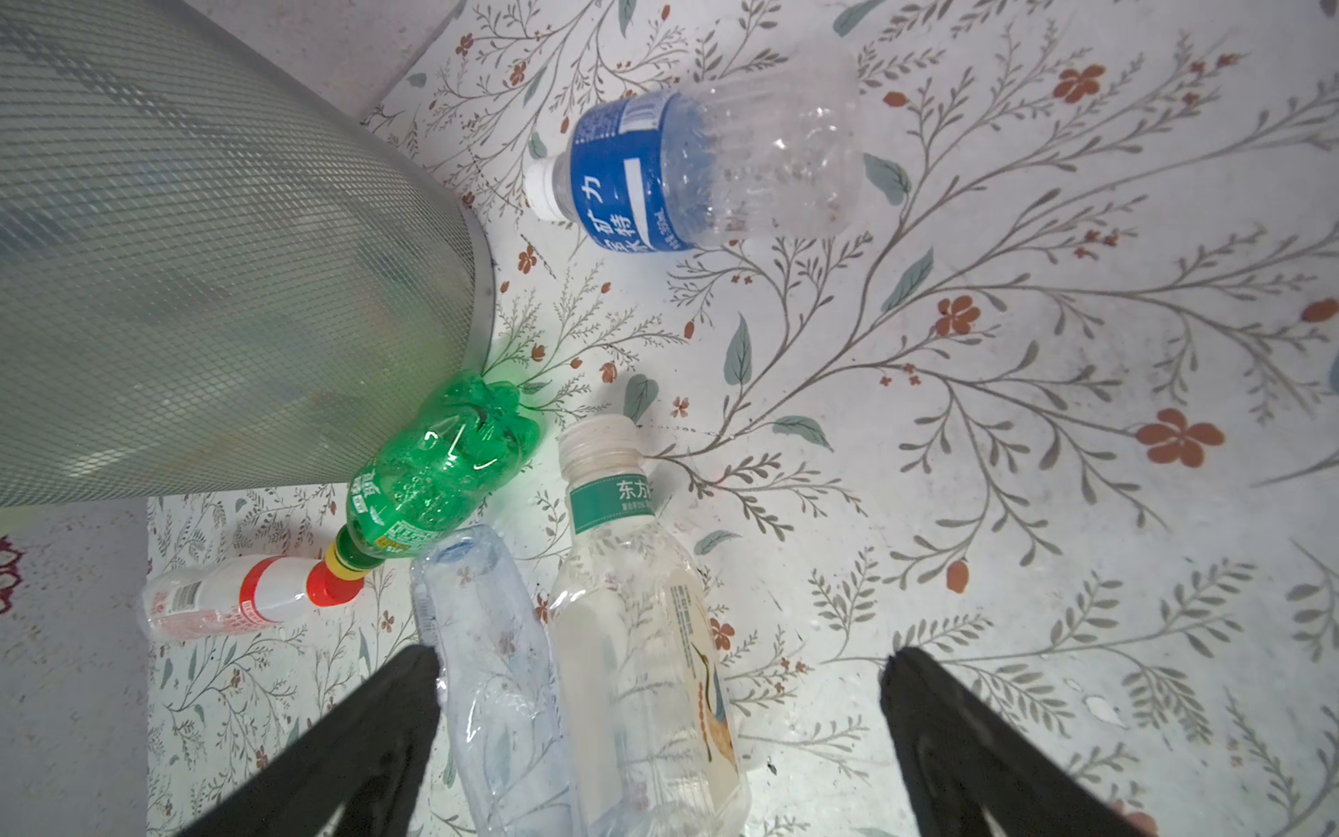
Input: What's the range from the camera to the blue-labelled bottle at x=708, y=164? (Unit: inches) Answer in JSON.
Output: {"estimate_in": 7.3}
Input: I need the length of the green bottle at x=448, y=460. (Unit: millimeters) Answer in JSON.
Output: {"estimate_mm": 163}
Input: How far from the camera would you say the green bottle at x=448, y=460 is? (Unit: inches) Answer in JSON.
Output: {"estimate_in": 9.8}
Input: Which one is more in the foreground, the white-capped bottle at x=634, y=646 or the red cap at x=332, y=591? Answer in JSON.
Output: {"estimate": "white-capped bottle"}
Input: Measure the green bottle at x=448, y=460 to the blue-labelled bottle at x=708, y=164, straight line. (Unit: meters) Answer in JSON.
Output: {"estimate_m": 0.188}
